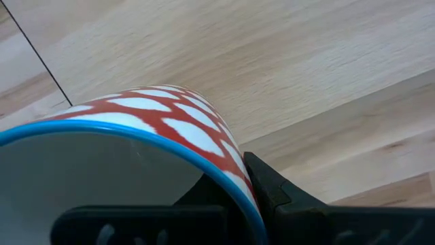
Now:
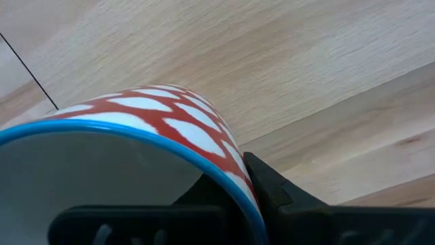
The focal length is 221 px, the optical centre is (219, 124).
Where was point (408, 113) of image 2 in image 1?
[394, 121]
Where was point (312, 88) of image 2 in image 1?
[311, 94]
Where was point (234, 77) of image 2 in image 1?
[241, 80]
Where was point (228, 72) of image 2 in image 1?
[236, 76]
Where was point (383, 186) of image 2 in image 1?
[369, 187]
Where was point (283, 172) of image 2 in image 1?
[281, 172]
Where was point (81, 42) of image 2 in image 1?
[98, 41]
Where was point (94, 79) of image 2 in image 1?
[107, 76]
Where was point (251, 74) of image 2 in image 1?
[257, 78]
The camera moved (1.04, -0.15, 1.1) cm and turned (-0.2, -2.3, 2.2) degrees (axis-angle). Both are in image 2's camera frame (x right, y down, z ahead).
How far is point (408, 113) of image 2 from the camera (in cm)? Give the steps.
Match in image 1: (394, 121)
Lens distortion: small
Corrected for the turn = (394, 121) rotated by (0.2, 2.3, -2.2) degrees = (409, 113)
Shift in x = 409 − 408 = 1 px, too small to triangulate
Estimated depth ≈ 18.1 cm
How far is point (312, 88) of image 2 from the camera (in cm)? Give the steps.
Match in image 1: (311, 94)
Lens distortion: small
Corrected for the turn = (311, 94) rotated by (0.2, 2.3, -2.2) degrees = (320, 89)
Shift in x = 320 − 312 = 8 px, too small to triangulate
Estimated depth ≈ 13.8 cm
